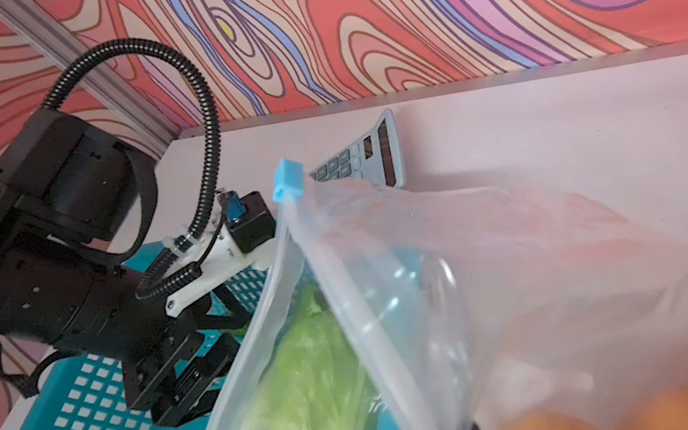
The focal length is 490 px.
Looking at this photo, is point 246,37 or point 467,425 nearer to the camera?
point 467,425

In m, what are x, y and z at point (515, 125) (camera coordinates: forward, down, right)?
(0.494, -0.090, 0.182)

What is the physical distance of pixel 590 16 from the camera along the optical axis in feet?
1.526

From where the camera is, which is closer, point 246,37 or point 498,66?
point 498,66

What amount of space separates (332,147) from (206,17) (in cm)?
23.6

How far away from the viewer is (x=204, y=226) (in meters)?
0.357

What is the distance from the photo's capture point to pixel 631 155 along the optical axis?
15.69 inches

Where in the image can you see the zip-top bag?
(577, 310)

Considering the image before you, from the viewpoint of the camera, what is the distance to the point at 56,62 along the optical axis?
81.6cm

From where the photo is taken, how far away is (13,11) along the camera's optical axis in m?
0.769

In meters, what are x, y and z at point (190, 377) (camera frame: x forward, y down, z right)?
(0.384, 0.103, -0.099)

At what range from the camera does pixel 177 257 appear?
36.8cm

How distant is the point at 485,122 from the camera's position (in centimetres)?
52.0

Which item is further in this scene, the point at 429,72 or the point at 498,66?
the point at 429,72

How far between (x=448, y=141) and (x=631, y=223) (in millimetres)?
225

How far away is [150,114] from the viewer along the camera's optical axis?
906mm

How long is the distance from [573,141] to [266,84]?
46.9 centimetres

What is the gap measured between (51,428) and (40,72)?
1.692ft
